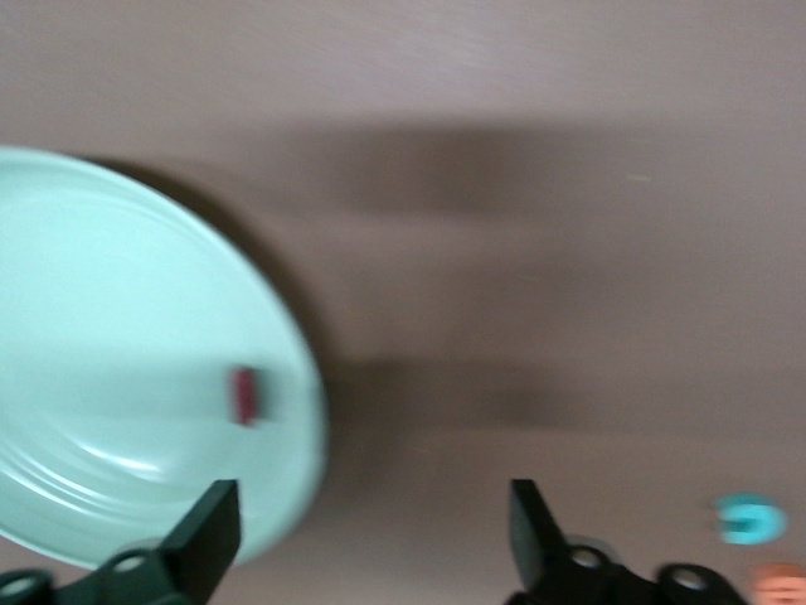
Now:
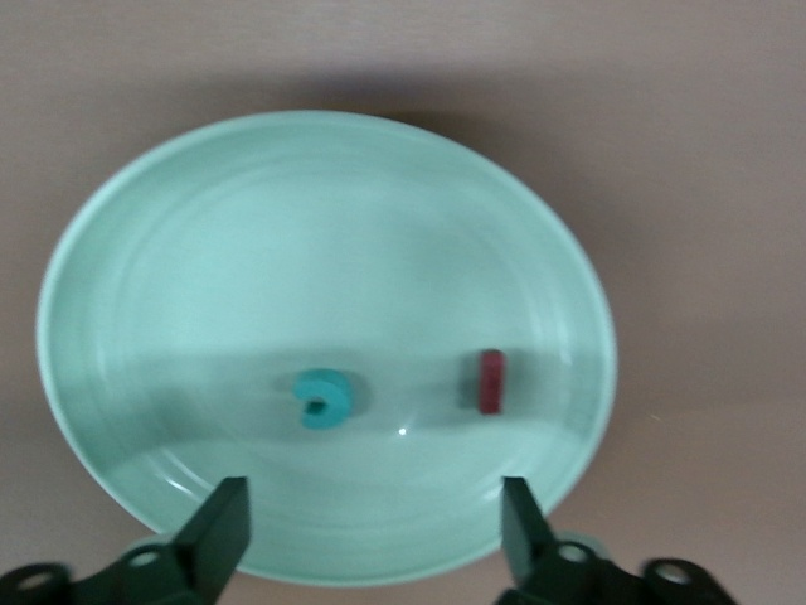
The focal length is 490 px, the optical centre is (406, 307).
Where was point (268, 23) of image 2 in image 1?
[21, 77]
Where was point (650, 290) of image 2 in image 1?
[381, 328]
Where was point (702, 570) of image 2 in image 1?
on the gripper
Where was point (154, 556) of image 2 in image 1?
on the gripper
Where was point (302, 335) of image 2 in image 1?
[74, 337]
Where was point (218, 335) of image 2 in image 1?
[3, 329]
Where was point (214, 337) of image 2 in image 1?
[0, 330]
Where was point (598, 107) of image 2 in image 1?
[303, 162]
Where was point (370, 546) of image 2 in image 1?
[147, 537]
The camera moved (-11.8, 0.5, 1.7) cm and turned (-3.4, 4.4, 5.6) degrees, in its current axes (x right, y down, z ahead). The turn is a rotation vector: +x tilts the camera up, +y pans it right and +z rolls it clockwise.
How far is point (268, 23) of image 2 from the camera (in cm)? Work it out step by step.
Same point in image 1: (21, 77)
Lens distortion: small
Without the rotation = (21, 77) rotated by (3.4, -4.4, -5.6) degrees = (-82, 68)
Shift in x = -82 - 268 = -350 px
Pixels from centre = -82 - 406 = -488 px
Depth = (focal length * move right - pixels from centre * move ahead) / shift = (490 * (-11.8) - (-488) * 1.7) / (-350) = (-5782 - (-829.6)) / (-350) = -4952.4 / (-350) = 14.1 cm
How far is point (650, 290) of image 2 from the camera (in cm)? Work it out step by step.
Same point in image 1: (381, 328)
Lens distortion: small
Without the rotation = (381, 328) rotated by (3.4, -4.4, -5.6) degrees = (344, 303)
Shift in x = 344 - 650 = -306 px
Pixels from centre = 344 - 406 = -62 px
Depth = (focal length * move right - pixels from centre * move ahead) / shift = (490 * (-11.8) - (-62) * 1.7) / (-306) = (-5782 - (-105.4)) / (-306) = -5676.6 / (-306) = 18.6 cm
